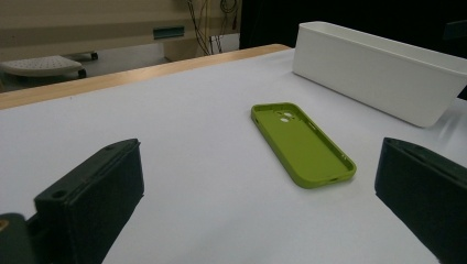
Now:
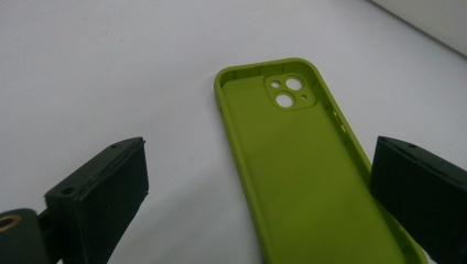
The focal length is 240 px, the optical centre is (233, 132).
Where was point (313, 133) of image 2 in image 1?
[300, 130]
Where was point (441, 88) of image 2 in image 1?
[361, 118]
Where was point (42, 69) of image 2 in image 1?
[165, 106]
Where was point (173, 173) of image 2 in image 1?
[238, 142]
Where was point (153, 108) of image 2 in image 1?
[222, 120]
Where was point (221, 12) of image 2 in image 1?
[246, 88]
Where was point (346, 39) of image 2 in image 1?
[311, 99]
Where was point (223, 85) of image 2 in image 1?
[254, 113]
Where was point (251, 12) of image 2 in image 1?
[261, 88]
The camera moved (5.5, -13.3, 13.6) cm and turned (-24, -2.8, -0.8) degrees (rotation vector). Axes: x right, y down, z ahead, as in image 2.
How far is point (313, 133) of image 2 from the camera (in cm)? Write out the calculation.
In image 1: (300, 130)
Lens distortion: small
With the camera's turn undone = (300, 130) rotated by (24, 2.8, 0.8) degrees = (321, 23)
Shift in y = 23 - 133 = -110 px
Pixels from centre = 23 - 132 = -109 px
Depth = (focal length * move down - pixels from centre * move ahead) / shift = (240 * (-13.3) - (-109) * 13.6) / (-110) = (-3192 - (-1482.4)) / (-110) = -1709.6 / (-110) = 15.5 cm
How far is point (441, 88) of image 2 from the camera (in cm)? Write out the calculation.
In image 1: (361, 118)
Lens distortion: small
With the camera's turn undone = (361, 118) rotated by (24, 2.8, 0.8) degrees = (395, 8)
Shift in y = 8 - 88 = -80 px
Pixels from centre = 8 - 132 = -124 px
Depth = (focal length * move down - pixels from centre * move ahead) / shift = (240 * (-13.3) - (-124) * 13.6) / (-80) = (-3192 - (-1686.4)) / (-80) = -1505.6 / (-80) = 18.8 cm
